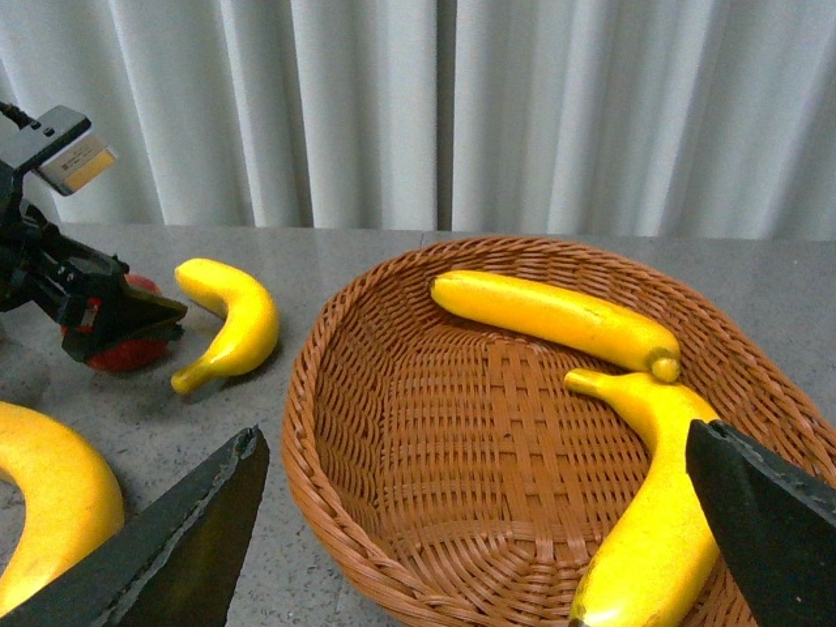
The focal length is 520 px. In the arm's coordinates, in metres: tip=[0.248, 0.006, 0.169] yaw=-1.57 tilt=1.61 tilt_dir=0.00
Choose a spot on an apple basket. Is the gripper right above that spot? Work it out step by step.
Apple basket: at (463, 486)
Going straight down, the gripper lands: below the picture
Offset right in the picture ≈ 0.013 m
Offset up in the picture ≈ 0.127 m
Picture right, in the arm's axes = (cos(yaw), sin(yaw)) = (cos(-1.57), sin(-1.57)) = (0.001, -1.000)
Picture up, in the arm's axes = (-sin(yaw), cos(yaw)) = (1.000, 0.001)
Move = offset right × picture right + offset up × picture up = 0.013 × (0.001, -1.000) + 0.127 × (1.000, 0.001) = (0.127, -0.013) m
New position = tip + move = (0.248, 0.006) + (0.127, -0.013) = (0.375, -0.007) m
Distance to move = √(0.127² + (-0.013)²) = 0.128 m
Lined up (within 0.02 m)? 0.128 ≥ 0.02, so no
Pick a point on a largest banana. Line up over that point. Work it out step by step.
Largest banana: at (648, 571)
Going straight down, the gripper lands: below the picture
Offset right in the picture ≈ 0.075 m
Offset up in the picture ≈ 0.048 m
Picture right, in the arm's axes = (cos(yaw), sin(yaw)) = (cos(-1.57), sin(-1.57)) = (0.001, -1.000)
Picture up, in the arm's axes = (-sin(yaw), cos(yaw)) = (1.000, 0.001)
Move = offset right × picture right + offset up × picture up = 0.075 × (0.001, -1.000) + 0.048 × (1.000, 0.001) = (0.048, -0.075) m
New position = tip + move = (0.248, 0.006) + (0.048, -0.075) = (0.296, -0.069) m
Distance to move = √(0.048² + (-0.075)²) = 0.089 m
Lined up already (within 0.02 m)? 0.089 ≥ 0.02, so no
